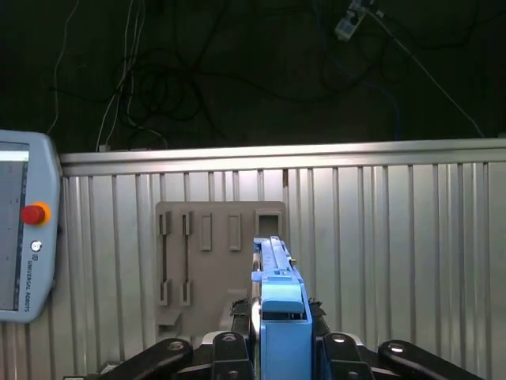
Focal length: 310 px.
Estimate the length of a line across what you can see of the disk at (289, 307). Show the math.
Real size ≈ 2.6 cm
Opposite edges: (251, 307), (310, 307)
Apparent size = 310 − 251 = 59 px
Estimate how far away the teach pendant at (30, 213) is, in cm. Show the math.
Real size ≈ 29.0 cm
Opposite edges: (30, 132), (30, 321)
Apparent size = 321 − 132 = 189 px
Depth = focal length × real size ÷ apparent size = 310 × 29.0 ÷ 189 = 47.6 cm
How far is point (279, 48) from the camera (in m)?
1.31
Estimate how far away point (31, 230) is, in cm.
47.4
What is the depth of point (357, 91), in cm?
131.7
